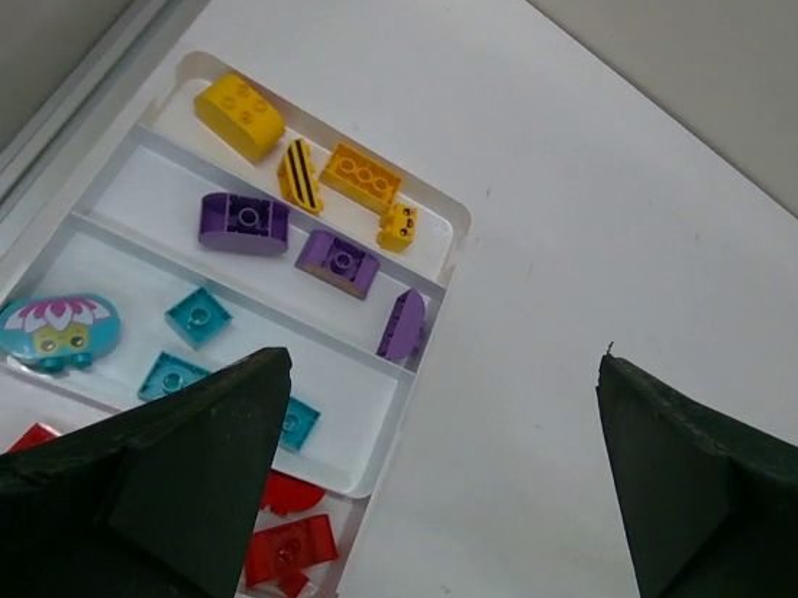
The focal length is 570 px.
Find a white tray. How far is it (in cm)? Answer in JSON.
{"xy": [113, 238], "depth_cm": 38.4}
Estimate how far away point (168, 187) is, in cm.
42.4
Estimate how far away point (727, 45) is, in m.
0.62
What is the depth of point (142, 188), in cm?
41.5
